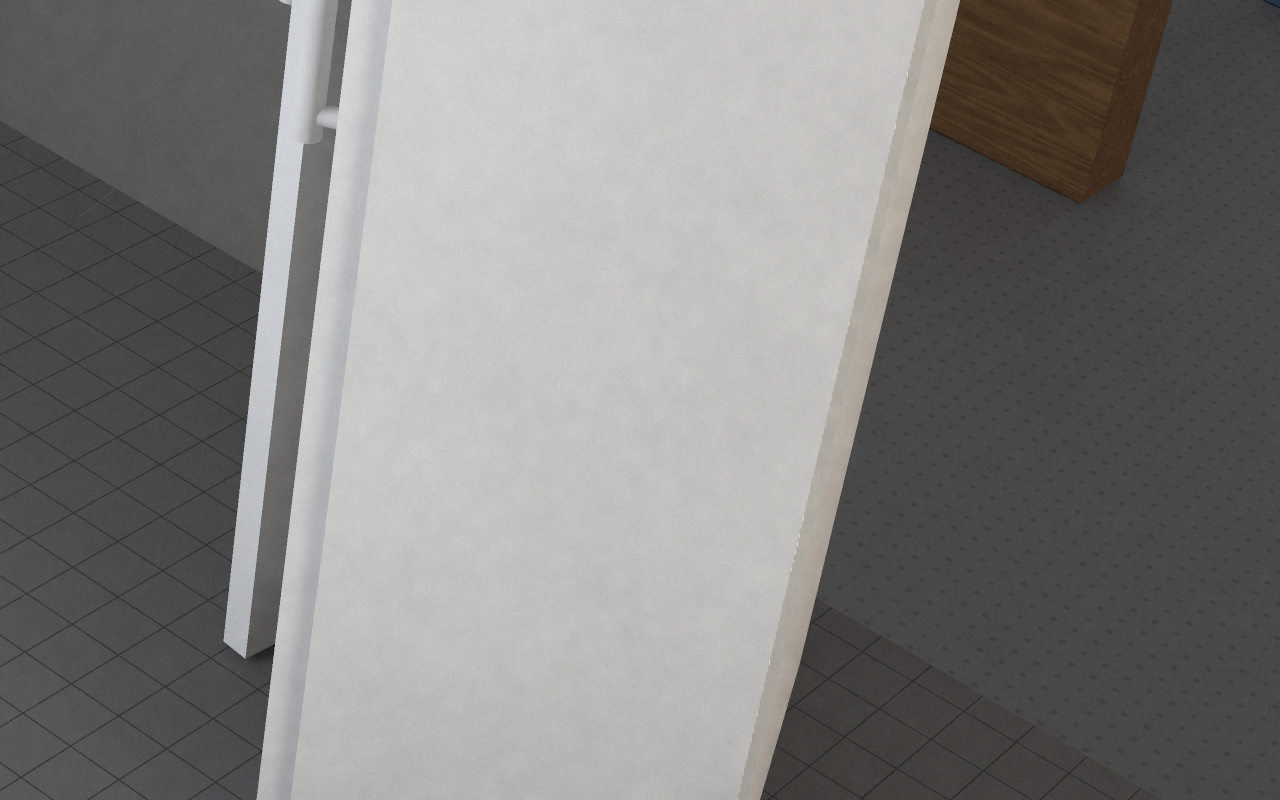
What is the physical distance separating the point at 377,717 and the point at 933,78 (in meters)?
0.301

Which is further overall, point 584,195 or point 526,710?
point 526,710

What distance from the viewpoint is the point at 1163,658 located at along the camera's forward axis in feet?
9.143

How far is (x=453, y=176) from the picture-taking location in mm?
1011

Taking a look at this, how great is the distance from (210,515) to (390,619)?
0.302 meters

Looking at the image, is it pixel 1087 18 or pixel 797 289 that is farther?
pixel 1087 18

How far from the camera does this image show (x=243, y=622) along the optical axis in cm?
131.0

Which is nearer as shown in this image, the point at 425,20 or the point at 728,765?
the point at 425,20

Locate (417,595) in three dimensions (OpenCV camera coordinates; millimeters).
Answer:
(-77, 68, 1105)

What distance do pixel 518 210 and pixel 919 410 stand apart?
205.7 cm

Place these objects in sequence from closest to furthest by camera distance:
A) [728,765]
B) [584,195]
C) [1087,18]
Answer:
[584,195] → [728,765] → [1087,18]

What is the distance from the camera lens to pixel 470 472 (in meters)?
1.072

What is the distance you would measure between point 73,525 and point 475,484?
35.8 centimetres

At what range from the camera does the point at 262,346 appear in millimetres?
1237

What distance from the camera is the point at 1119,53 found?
3313mm

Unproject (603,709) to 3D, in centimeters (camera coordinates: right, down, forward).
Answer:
(-1.3, 10.9, 111.4)

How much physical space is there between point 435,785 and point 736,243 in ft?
0.861

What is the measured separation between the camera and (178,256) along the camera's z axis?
1.561 meters

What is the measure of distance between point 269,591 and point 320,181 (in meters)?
0.198

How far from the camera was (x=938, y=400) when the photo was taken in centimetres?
306.5

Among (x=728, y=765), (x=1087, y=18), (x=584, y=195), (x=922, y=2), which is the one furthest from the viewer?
(x=1087, y=18)

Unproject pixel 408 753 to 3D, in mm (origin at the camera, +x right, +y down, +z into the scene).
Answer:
(-83, 127, 1145)

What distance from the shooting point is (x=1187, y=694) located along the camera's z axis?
9.023 ft
